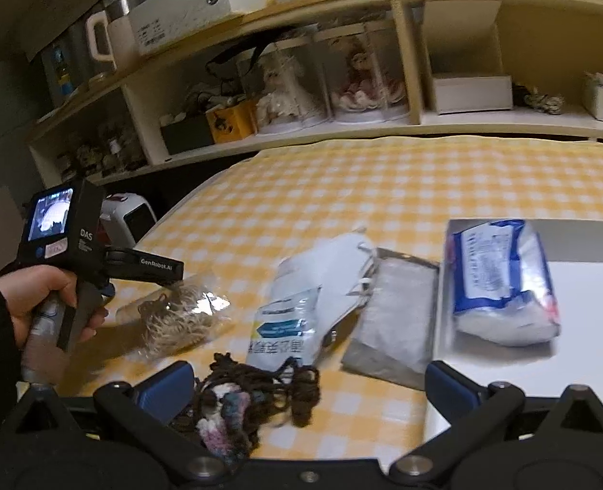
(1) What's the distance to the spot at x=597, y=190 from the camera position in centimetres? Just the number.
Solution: 38.1
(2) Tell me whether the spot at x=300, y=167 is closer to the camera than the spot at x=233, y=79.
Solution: yes
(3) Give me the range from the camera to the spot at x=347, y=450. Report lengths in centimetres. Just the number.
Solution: 22.3
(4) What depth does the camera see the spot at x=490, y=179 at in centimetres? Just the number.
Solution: 46.2
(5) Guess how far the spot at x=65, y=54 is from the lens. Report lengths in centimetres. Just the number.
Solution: 113.0
